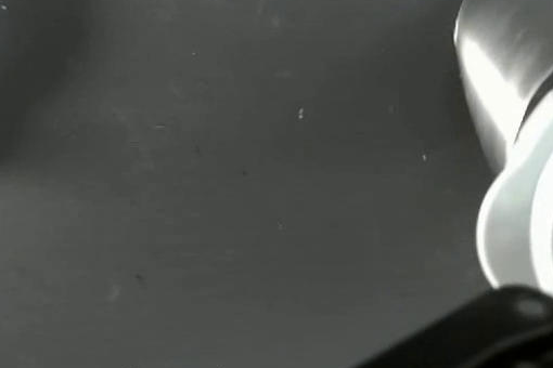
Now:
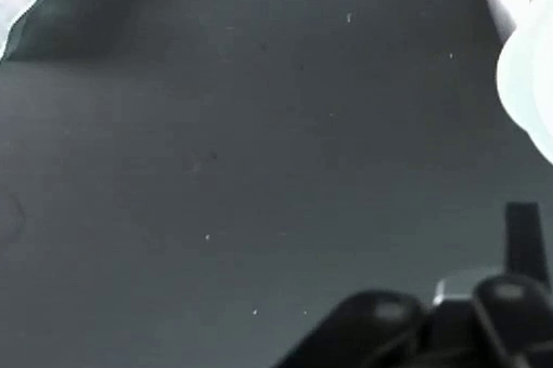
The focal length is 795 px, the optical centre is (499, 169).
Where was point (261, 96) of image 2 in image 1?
[196, 207]
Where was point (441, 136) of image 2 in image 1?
[414, 252]
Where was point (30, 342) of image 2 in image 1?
out of view
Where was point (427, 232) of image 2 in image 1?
hidden
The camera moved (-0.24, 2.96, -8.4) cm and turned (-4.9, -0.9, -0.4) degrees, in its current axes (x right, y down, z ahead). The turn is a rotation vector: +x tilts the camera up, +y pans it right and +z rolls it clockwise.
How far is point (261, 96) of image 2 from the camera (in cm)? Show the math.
Match in image 1: (196, 207)
Lens distortion: small
Corrected for the turn = (196, 207) rotated by (4.9, 0.9, 0.4) degrees = (210, 137)
Disparity in x = 210 - 261 = -51 px
Pixels from centre = 210 - 499 = -289 px
Depth = (focal length * move right - pixels from centre * move ahead) / disparity = (795 * (-0.24) - (-289) * (-8.4)) / (-51) = (-190.8 - 2427.6) / (-51) = -2618.4 / (-51) = 51.3 cm
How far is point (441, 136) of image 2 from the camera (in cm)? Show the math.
Match in image 1: (414, 252)
Lens distortion: small
Corrected for the turn = (414, 252) rotated by (4.9, 0.9, 0.4) degrees = (427, 183)
Disparity in y = 183 - 136 = 47 px
Pixels from centre = 183 - 169 = 14 px
Depth = (focal length * move down - pixels from centre * move ahead) / disparity = (795 * 2.96 - 14 * (-8.4)) / 47 = (2353.2 - (-117.6)) / 47 = 2470.8 / 47 = 52.6 cm
